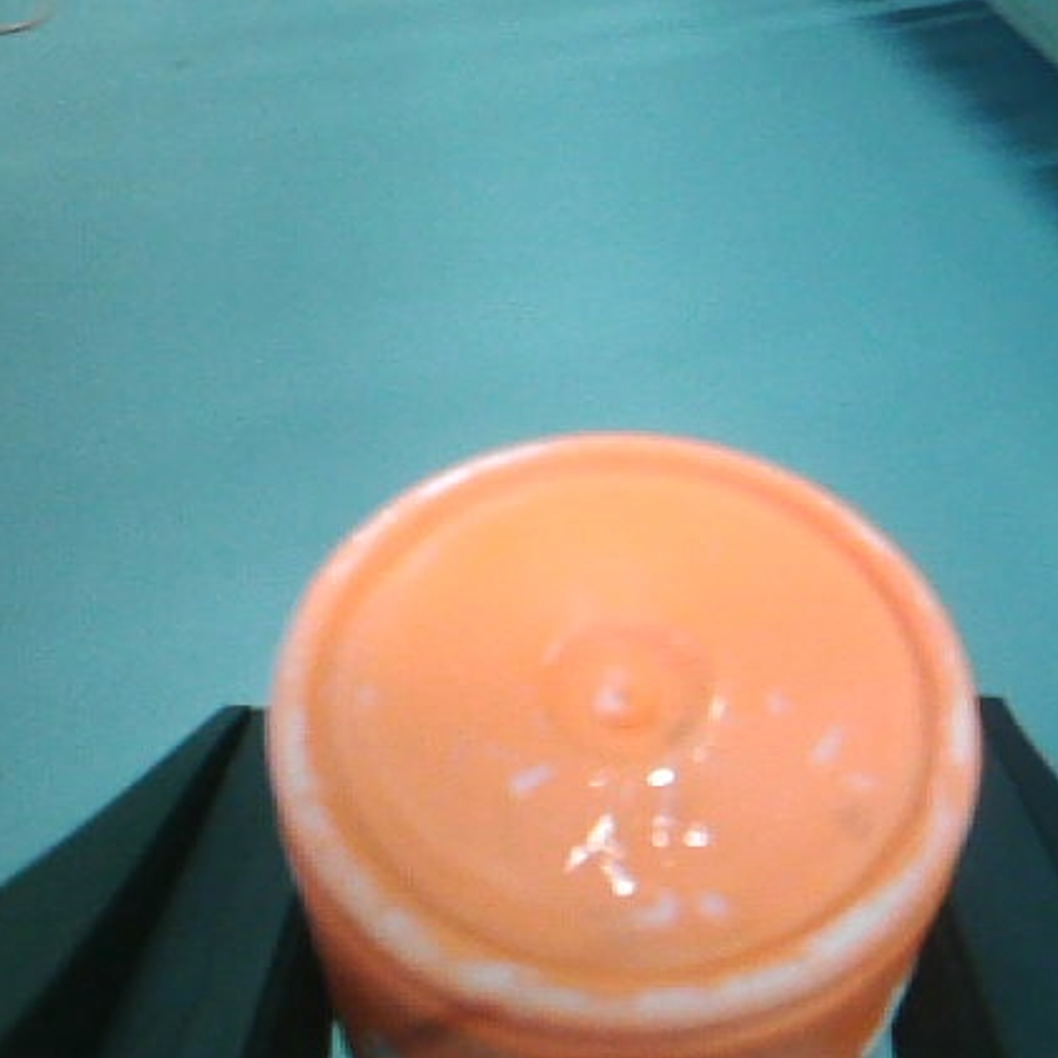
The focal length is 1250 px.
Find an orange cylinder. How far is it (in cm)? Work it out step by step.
Position in the image: (625, 749)
Opposite edges: (270, 760), (981, 760)
Size in the image = 981 − 270 = 711 px
Real size ≈ 5.0 cm
Depth = focal length × real size / size in the image = 1250 × 5.0 / 711 = 8.8 cm
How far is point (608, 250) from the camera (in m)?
1.80
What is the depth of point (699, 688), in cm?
9.2
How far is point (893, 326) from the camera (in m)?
1.72
